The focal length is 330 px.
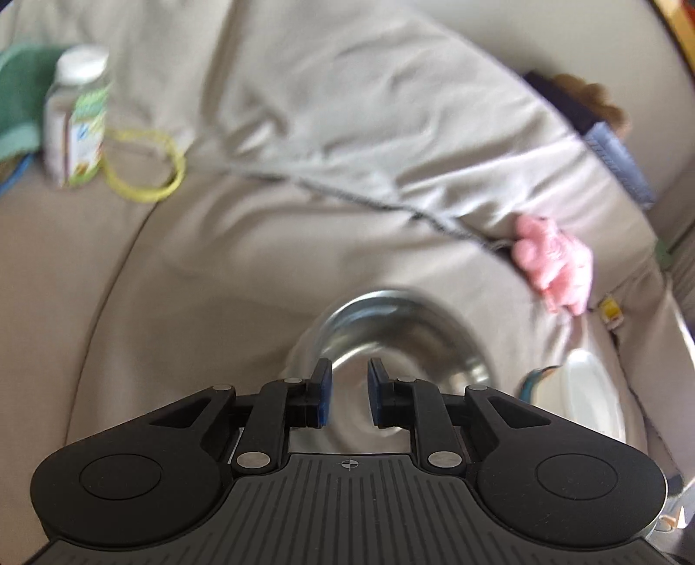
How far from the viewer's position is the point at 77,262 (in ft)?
0.79

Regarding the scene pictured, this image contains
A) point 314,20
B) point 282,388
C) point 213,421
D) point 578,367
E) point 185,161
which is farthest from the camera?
point 185,161

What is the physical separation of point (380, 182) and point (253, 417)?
444 millimetres

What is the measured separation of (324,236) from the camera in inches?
14.81

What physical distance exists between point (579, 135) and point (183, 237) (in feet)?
2.08

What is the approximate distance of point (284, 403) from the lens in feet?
0.28

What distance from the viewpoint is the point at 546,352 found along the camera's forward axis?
43.8 centimetres

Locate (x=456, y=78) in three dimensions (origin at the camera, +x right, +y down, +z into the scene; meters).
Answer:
(0.149, -0.287, 0.363)

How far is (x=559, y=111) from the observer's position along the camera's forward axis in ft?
1.47

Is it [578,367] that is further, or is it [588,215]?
[588,215]

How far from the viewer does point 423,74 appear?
361 millimetres

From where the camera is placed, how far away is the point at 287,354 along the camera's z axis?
0.28 meters

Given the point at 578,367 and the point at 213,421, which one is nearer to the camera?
the point at 213,421

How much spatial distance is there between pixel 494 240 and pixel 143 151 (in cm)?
59.7

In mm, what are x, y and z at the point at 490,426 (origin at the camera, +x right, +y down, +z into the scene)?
(36, 35, 71)

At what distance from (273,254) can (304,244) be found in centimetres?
4.1

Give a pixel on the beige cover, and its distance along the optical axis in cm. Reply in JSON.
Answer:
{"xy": [260, 282], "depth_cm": 30.9}

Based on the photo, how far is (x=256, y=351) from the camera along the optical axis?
268mm
